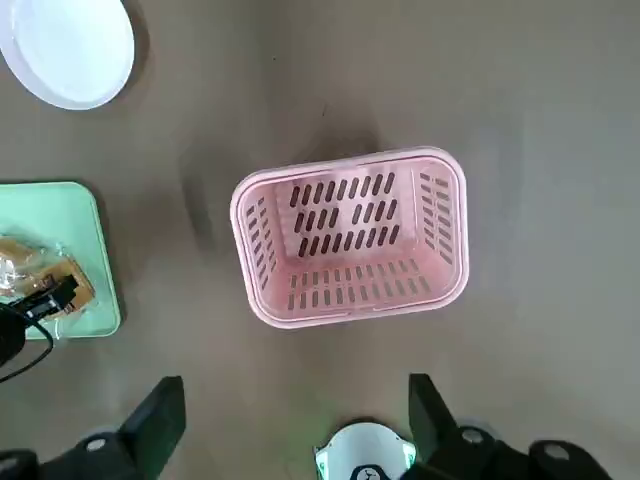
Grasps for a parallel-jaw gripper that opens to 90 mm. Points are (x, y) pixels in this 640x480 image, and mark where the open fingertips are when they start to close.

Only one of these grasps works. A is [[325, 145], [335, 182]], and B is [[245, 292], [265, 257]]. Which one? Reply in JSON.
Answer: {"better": "A", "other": "slips"}

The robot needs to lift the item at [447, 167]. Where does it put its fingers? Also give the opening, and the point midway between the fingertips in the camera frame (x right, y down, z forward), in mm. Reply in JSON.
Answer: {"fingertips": [[339, 148], [343, 177]], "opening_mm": 35, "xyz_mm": [25, -94, 463]}

